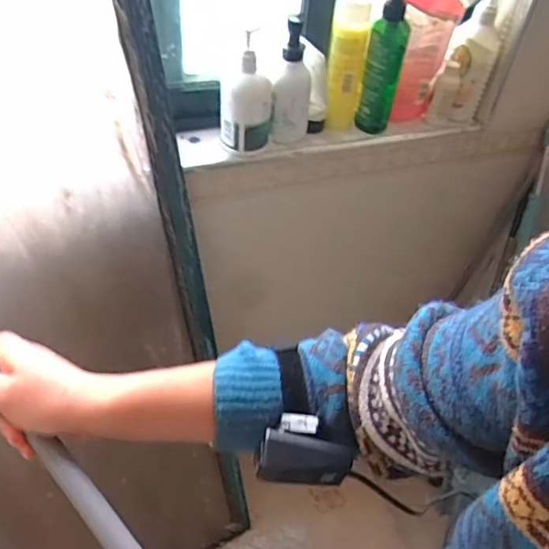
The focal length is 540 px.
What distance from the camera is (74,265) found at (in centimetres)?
81.9

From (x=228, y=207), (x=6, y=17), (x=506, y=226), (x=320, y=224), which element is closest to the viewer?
(x=6, y=17)

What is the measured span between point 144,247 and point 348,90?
0.422m

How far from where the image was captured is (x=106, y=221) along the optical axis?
813 mm

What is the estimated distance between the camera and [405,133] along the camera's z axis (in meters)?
0.990

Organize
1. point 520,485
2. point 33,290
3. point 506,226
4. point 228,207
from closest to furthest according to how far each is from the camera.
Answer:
point 520,485
point 33,290
point 228,207
point 506,226

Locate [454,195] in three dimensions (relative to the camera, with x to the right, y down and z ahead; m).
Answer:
(0.369, -0.161, 1.128)

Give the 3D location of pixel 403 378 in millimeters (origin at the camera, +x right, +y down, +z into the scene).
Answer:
(87, 70, 362)

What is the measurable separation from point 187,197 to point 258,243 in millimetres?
189

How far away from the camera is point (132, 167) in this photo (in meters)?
0.807

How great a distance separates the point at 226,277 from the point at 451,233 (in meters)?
0.502

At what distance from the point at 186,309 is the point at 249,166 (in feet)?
0.890

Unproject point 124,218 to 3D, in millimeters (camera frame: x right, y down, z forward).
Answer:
(-229, -84, 826)

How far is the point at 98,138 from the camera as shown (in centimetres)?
76.9

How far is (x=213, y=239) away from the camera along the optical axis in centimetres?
99.3

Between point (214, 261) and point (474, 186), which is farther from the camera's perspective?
point (474, 186)

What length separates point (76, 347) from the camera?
876mm

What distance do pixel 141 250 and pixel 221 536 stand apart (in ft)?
2.815

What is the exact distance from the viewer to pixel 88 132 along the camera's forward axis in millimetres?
759

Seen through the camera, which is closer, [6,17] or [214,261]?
[6,17]

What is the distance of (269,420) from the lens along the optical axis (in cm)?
40.7

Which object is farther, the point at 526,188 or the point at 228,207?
the point at 526,188

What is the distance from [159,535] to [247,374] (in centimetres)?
107.7
